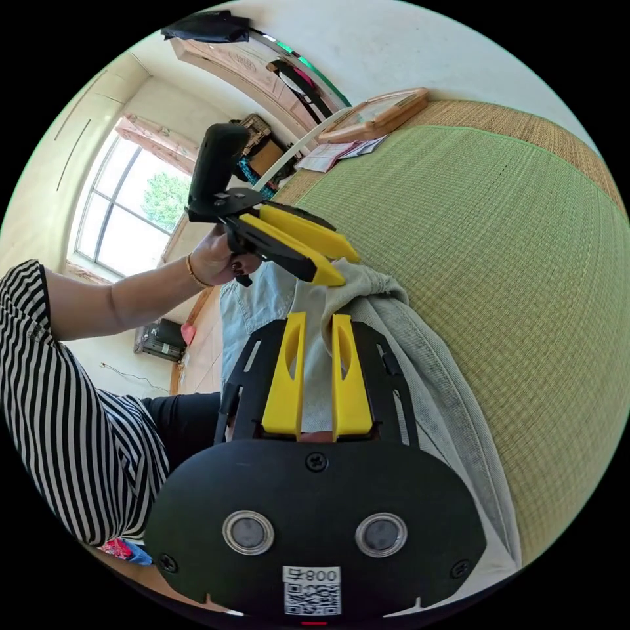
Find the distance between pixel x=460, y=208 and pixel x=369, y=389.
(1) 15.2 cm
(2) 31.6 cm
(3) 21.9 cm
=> 3
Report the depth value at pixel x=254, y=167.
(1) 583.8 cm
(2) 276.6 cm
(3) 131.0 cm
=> 3
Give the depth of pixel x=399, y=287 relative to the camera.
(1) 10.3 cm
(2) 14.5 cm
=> 2
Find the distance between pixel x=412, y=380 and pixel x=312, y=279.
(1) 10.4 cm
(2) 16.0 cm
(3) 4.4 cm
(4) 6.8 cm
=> 1
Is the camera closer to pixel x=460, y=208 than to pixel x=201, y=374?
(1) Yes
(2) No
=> 1
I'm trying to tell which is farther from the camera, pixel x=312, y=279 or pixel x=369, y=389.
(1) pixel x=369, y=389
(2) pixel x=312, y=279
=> 2
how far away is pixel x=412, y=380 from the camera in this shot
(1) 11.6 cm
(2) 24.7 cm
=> 1
